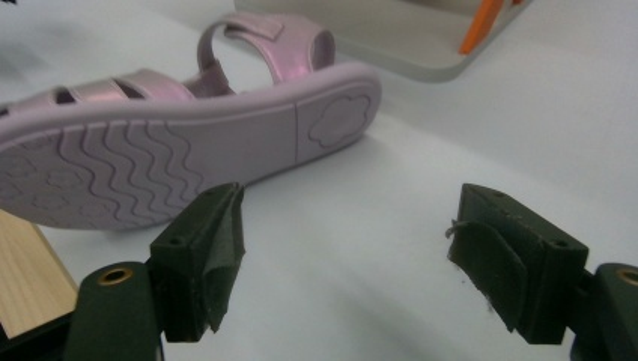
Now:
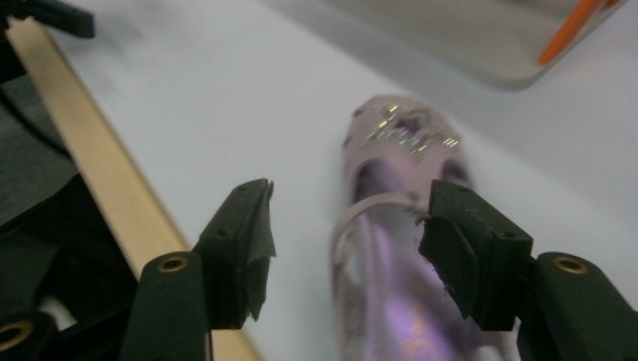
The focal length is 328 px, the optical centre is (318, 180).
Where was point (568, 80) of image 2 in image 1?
[492, 68]
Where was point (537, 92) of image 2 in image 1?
[466, 81]
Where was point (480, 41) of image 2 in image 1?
[404, 39]
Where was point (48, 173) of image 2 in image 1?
out of view
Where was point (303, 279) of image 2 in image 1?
hidden
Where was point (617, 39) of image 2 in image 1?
[529, 32]
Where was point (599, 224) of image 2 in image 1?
[547, 200]
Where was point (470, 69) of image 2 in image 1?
[397, 65]
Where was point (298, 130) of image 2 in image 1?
hidden
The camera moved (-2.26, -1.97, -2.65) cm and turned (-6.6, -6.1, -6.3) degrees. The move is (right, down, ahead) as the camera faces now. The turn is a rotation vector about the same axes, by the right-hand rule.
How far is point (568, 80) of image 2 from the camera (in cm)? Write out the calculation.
Match in image 1: (492, 68)
Lens distortion: small
Without the rotation = (492, 68) rotated by (6.6, 6.1, 6.3) degrees = (564, 39)
Shift in y = 39 - 80 = -41 px
Pixels from centre = 39 - 180 = -141 px
Depth = (focal length * move down - pixels from centre * move ahead) / shift = (328 * (-1.97) - (-141) * (-2.65)) / (-41) = (-646.16 - 373.65) / (-41) = -1019.81 / (-41) = 24.9 cm
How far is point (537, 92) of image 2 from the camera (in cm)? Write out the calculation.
Match in image 1: (466, 81)
Lens distortion: small
Without the rotation = (466, 81) rotated by (6.6, 6.1, 6.3) degrees = (531, 52)
Shift in y = 52 - 92 = -40 px
Pixels from centre = 52 - 180 = -128 px
Depth = (focal length * move down - pixels from centre * move ahead) / shift = (328 * (-1.97) - (-128) * (-2.65)) / (-40) = (-646.16 - 339.2) / (-40) = -985.36 / (-40) = 24.6 cm
